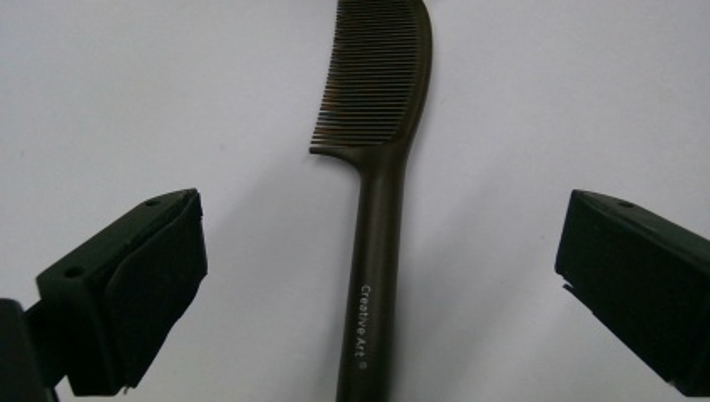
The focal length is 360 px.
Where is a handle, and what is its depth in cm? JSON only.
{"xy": [364, 381], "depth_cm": 12.7}
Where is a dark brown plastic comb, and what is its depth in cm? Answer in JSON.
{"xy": [380, 61], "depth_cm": 18.0}
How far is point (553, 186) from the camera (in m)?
0.157
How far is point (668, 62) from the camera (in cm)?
17.0
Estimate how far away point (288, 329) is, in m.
0.149
